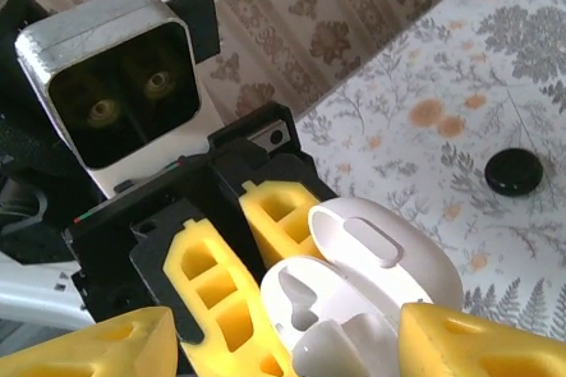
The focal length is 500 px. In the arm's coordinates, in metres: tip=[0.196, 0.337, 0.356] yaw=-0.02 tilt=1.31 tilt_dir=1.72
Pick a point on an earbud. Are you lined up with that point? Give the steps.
Earbud: at (326, 362)
Where the gripper would land if lowered straight down: (333, 362)
Gap right in the image ≈ -0.002 m
Gap up in the image ≈ 0.001 m
Image right, in the arm's axes = (cos(yaw), sin(yaw)) = (cos(-0.02), sin(-0.02)) = (1.000, -0.020)
Image up, in the arm's axes = (-sin(yaw), cos(yaw)) = (0.020, 1.000)
Move = gap right × image right + gap up × image up = -0.002 × (1.000, -0.020) + 0.001 × (0.020, 1.000) = (-0.002, 0.001) m
Target = tip + move = (0.196, 0.337) + (-0.002, 0.001) = (0.194, 0.338) m
Length of the move = √((-0.002)² + 0.001²) = 0.002 m
Lined up (within 0.02 m)? 0.002 < 0.02, so yes
